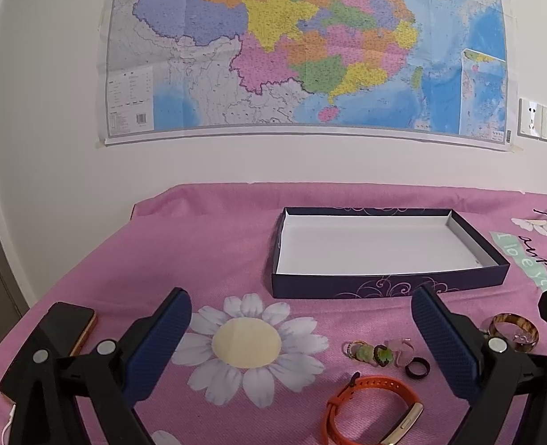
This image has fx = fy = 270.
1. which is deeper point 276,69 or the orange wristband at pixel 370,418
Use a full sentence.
Of point 276,69 and the orange wristband at pixel 370,418, the more distant from the viewpoint is point 276,69.
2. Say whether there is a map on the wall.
Yes, there is.
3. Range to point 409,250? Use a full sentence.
Seen from the camera, point 409,250 lies at a depth of 14.0 inches.
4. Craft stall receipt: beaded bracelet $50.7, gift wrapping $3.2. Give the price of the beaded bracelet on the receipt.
$50.7
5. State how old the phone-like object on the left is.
Can't tell from the photo.
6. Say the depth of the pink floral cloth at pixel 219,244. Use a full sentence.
The image puts the pink floral cloth at pixel 219,244 at a depth of 15.8 inches.
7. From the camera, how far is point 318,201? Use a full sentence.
In this image, the depth of point 318,201 is roughly 20.1 inches.
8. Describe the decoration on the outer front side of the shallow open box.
It has thin, curling swirl lines in a lighter purple on a dark background.
